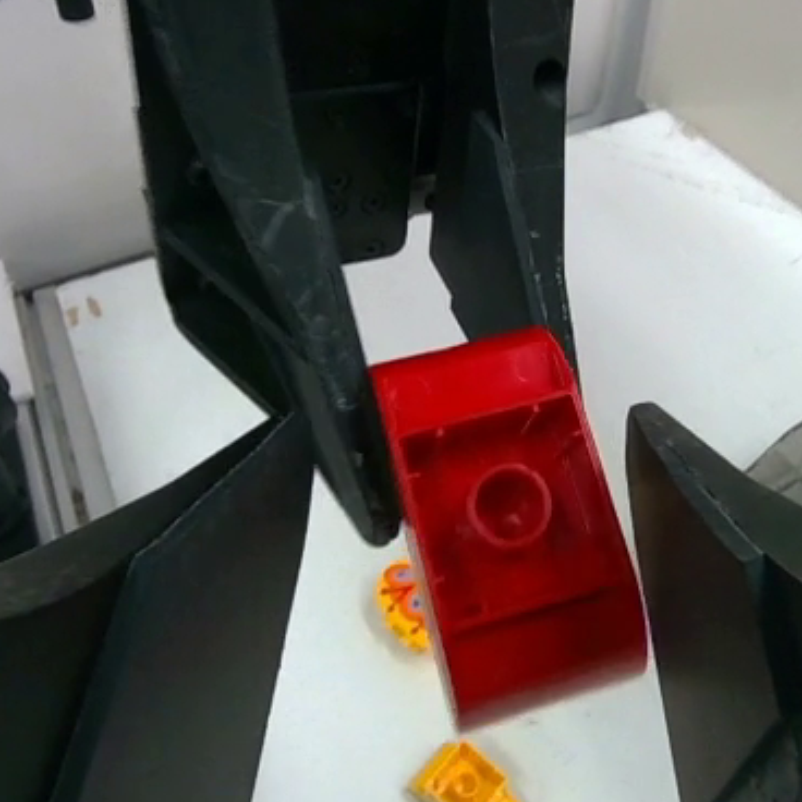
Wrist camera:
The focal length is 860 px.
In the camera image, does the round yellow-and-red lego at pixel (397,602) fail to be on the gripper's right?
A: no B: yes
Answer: B: yes
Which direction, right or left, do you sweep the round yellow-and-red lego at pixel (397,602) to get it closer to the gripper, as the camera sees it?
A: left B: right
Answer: B: right
